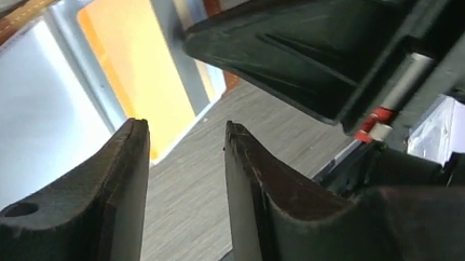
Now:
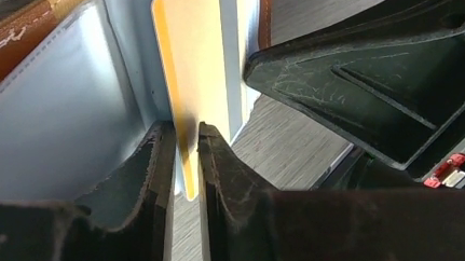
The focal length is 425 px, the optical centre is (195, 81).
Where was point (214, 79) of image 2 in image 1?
[162, 76]
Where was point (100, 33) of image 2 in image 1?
[53, 45]
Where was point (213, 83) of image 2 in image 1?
[162, 79]
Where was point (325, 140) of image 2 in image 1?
[320, 134]
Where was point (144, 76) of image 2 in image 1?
[95, 75]
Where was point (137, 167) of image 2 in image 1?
on the gripper
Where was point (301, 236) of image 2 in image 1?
on the gripper
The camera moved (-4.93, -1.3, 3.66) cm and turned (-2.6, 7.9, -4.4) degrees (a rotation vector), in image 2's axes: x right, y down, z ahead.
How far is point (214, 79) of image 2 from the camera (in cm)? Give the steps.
In image 1: (162, 76)
Lens distortion: small
Corrected for the turn = (162, 76) rotated by (2.6, -7.9, 4.4) degrees = (103, 52)
Disparity in x = 103 - 214 = -111 px
Pixels from centre = 103 - 195 = -92 px
Depth = (focal length * move right - pixels from centre * move ahead) / disparity = (425 * (-4.93) - (-92) * 3.66) / (-111) = (-2095.25 - (-336.72)) / (-111) = -1758.53 / (-111) = 15.8 cm
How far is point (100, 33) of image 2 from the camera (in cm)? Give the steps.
In image 1: (53, 45)
Lens distortion: small
Corrected for the turn = (53, 45) rotated by (2.6, -7.9, 4.4) degrees = (-12, 9)
Disparity in x = -12 - 100 = -112 px
Pixels from centre = -12 - 195 = -207 px
Depth = (focal length * move right - pixels from centre * move ahead) / disparity = (425 * (-4.93) - (-207) * 3.66) / (-112) = (-2095.25 - (-757.62)) / (-112) = -1337.63 / (-112) = 11.9 cm
